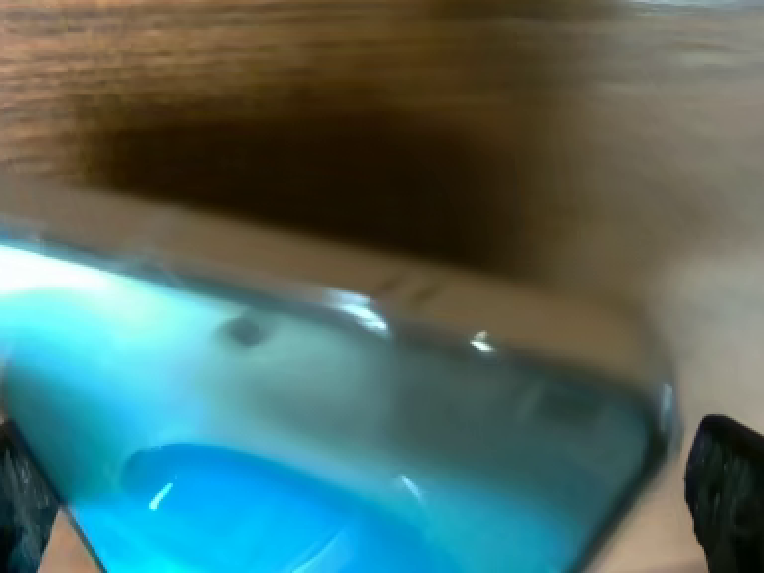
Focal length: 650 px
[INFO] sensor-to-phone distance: 3.1 inches.
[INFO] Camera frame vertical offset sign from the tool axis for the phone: Up.
